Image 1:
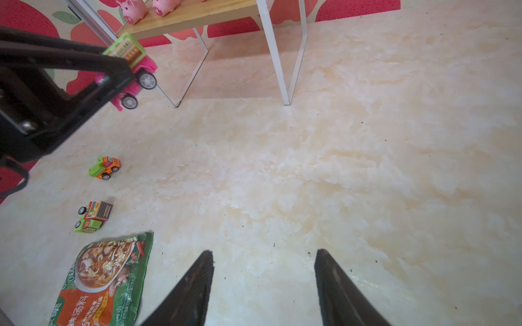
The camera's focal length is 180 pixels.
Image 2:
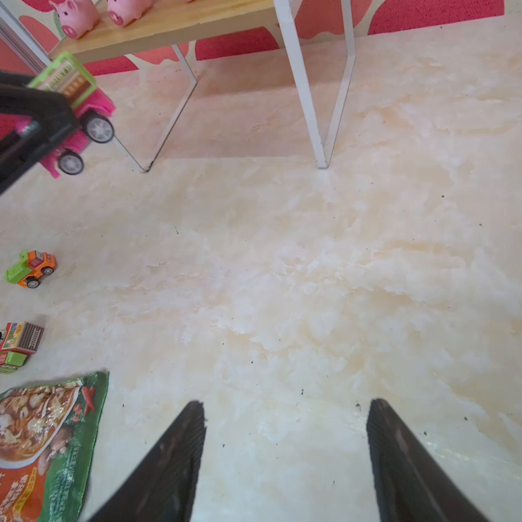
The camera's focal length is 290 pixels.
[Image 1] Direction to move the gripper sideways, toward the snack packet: left.
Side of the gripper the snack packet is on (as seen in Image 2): left
